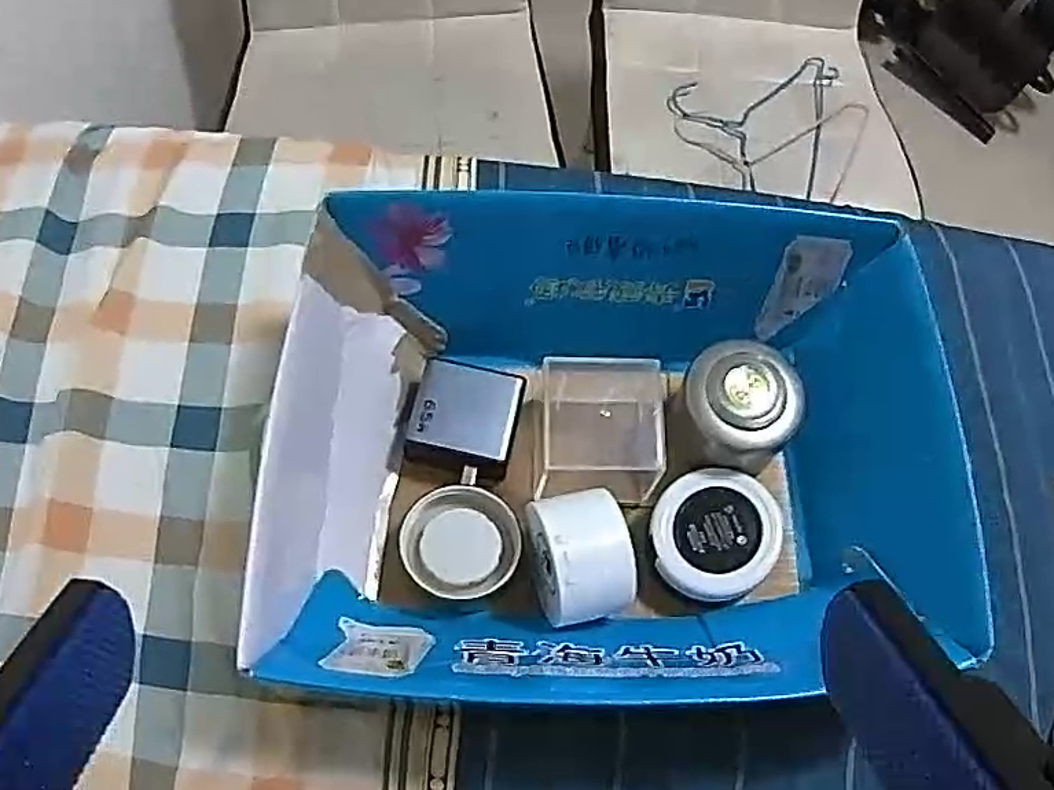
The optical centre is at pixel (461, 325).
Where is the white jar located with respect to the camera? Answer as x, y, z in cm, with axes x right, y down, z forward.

(5.4, 10.4, 39.5)

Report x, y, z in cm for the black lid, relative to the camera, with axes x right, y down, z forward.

(13.5, 10.7, 43.2)

